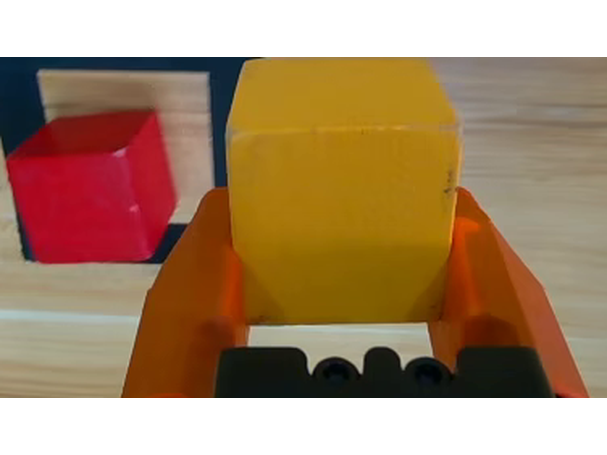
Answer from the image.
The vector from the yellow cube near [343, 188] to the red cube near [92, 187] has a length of 12 cm.
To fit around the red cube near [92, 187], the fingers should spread 5 cm.
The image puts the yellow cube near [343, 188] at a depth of 11 cm.
